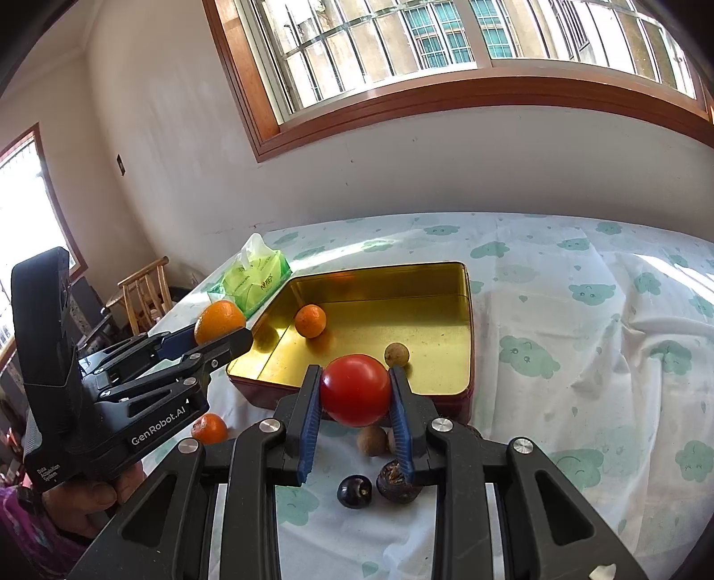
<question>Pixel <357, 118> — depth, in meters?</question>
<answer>Roughly 0.587 m.</answer>
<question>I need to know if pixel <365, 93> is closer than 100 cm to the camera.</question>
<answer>Yes.</answer>
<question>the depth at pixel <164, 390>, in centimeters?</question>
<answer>About 10.6 cm from the camera.</answer>
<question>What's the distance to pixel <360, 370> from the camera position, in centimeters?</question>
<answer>Maybe 10.7 cm.</answer>
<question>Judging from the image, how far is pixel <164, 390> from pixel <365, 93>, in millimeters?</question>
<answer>805 mm</answer>
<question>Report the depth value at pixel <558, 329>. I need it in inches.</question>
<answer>The depth is 9.1 in.</answer>
